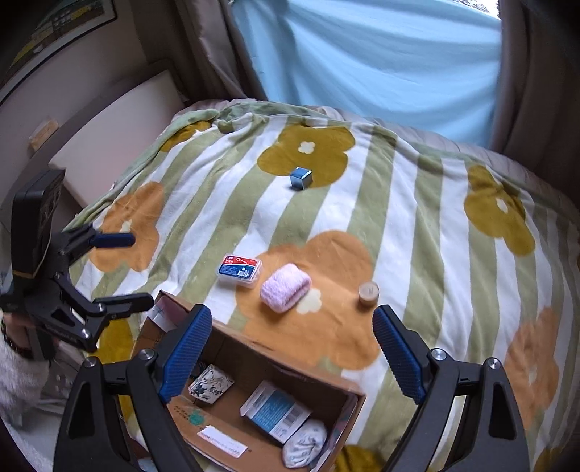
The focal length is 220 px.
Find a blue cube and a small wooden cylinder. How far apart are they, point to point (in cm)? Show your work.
Blue cube: at (302, 179), depth ≈ 47.7 cm
Small wooden cylinder: at (369, 293), depth ≈ 32.3 cm
Difference in the image plane ≈ 24.1 cm
Depth difference = 47.7 - 32.3 = 15.4 cm
Straight-line distance = √(difference in the image plane² + depth difference²) = √(24.1² + 15.4²) = 28.6 cm
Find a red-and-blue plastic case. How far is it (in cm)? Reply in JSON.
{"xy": [239, 271], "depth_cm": 38.5}
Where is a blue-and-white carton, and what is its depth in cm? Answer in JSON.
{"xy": [274, 412], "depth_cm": 24.9}
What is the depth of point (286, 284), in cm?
33.6
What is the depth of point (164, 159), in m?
0.544
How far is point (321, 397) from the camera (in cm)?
26.6
